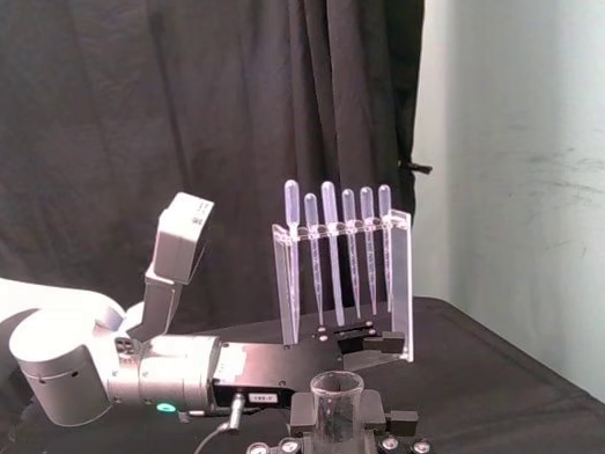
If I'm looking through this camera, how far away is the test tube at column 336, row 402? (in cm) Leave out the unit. 14.6
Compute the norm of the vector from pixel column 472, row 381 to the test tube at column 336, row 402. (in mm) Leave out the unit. 437
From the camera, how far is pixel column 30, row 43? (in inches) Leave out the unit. 41.9
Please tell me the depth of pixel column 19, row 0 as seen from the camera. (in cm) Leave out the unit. 104.7
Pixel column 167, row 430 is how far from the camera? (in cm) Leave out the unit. 48.2
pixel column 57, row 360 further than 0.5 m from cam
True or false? false
